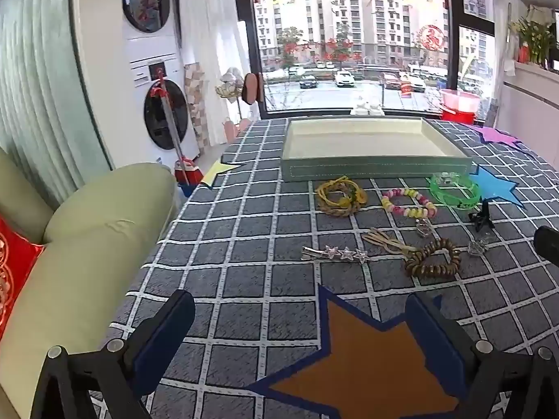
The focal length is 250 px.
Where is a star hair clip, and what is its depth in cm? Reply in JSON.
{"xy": [331, 253], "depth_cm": 22.6}
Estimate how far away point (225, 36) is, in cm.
158.7
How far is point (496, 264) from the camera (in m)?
0.193
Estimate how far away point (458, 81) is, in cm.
167.1
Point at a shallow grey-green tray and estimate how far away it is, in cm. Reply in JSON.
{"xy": [353, 146], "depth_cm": 42.4}
